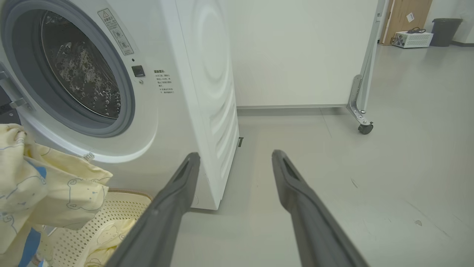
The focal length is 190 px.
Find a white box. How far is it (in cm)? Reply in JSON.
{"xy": [411, 38], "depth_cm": 207.0}
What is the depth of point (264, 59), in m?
0.915
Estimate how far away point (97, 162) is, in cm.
54.1
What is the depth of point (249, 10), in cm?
80.2
